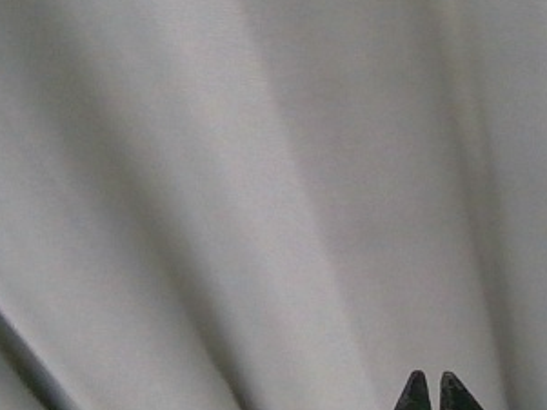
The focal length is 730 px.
Operator: the spot at (x=540, y=285) further than 50 centimeters from cam
(Y/N)
Robot: N
Operator: whether the spot at (x=258, y=202) is farther from the viewer than the spot at (x=217, y=338)
(Y/N)
Robot: N
Operator: Using depth, how far is the spot at (x=51, y=302) from the spot at (x=258, y=202)?
Robot: 13.4 centimeters
Operator: Say which is more distant from the camera: the spot at (x=318, y=327) or the spot at (x=224, y=124).
Robot: the spot at (x=318, y=327)
Operator: Not the pixel distance, the real one: how far is the spot at (x=293, y=271) from the spot at (x=217, y=338)?
Robot: 11.2 centimeters
Operator: Say the depth of the spot at (x=51, y=302).
Robot: 40.1 centimeters
Operator: I'd like the distance from the camera to the spot at (x=293, y=271).
Robot: 37.3 centimeters
